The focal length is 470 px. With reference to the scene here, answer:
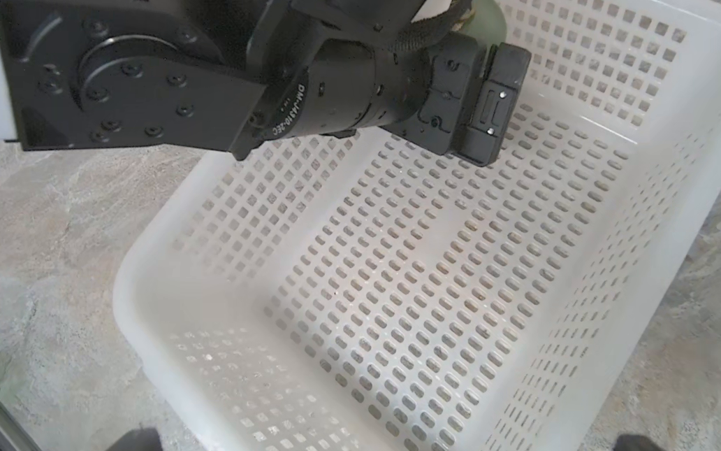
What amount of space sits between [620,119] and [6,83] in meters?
0.369

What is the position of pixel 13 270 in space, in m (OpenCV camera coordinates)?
(-0.339, 0.038, 0.487)

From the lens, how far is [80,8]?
13.3 cm

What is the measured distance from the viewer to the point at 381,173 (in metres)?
0.396

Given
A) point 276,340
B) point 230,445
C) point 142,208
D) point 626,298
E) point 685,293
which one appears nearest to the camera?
point 626,298

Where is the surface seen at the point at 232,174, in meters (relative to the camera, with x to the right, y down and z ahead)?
(-0.087, -0.034, 0.327)

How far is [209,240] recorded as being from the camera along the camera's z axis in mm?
329

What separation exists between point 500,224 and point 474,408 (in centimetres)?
12.3

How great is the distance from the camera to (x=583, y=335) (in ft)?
0.838

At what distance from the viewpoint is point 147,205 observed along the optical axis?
469 mm

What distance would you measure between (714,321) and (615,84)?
163 mm

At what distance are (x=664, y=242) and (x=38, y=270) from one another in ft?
1.722

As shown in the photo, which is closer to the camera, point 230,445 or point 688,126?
point 230,445

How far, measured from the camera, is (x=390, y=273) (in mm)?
369

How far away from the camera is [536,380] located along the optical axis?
0.288 m

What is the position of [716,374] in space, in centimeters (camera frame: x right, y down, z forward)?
(22.4, 8.6, 29.2)

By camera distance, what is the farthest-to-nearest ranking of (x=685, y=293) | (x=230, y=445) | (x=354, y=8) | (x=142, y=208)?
(x=142, y=208) → (x=685, y=293) → (x=230, y=445) → (x=354, y=8)

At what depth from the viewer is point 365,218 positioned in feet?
1.270

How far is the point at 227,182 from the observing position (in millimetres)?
326

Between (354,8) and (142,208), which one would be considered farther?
(142,208)

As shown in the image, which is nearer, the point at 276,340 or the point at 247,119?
the point at 247,119

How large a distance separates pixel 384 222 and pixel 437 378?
11.7cm

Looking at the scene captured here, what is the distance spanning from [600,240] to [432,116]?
0.510ft
